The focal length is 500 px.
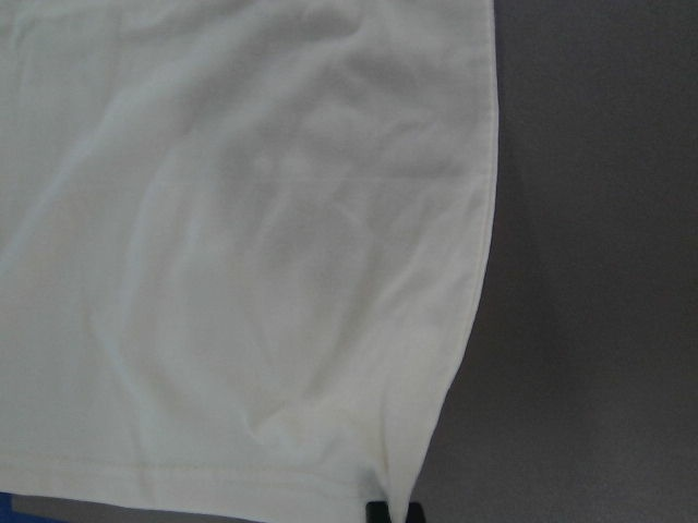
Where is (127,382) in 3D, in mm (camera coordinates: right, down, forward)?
(-99, 54, 223)

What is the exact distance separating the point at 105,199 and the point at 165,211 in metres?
0.03

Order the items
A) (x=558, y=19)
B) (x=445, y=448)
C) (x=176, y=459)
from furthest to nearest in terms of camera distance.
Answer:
(x=176, y=459)
(x=445, y=448)
(x=558, y=19)

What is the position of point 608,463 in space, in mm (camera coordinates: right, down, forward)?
(96, 76, 187)

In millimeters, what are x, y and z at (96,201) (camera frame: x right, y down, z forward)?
(-109, -25, 215)

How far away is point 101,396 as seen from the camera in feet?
0.74

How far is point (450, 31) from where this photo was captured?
181 millimetres

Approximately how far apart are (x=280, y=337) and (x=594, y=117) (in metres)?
0.14

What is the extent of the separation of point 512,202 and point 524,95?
0.04 metres

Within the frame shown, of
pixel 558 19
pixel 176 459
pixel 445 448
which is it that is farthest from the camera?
pixel 176 459

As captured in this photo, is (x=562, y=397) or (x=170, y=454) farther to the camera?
(x=170, y=454)

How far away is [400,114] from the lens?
0.617ft

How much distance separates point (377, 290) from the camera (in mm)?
196

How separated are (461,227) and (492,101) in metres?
0.05

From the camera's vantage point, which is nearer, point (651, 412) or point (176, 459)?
point (651, 412)

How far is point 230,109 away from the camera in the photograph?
0.20 metres

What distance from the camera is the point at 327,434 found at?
19.9 cm

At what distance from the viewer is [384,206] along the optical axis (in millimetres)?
193

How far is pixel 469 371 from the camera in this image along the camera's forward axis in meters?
0.19

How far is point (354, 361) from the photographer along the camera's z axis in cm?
19.9

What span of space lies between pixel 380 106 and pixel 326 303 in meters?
0.08

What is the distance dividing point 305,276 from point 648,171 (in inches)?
5.09
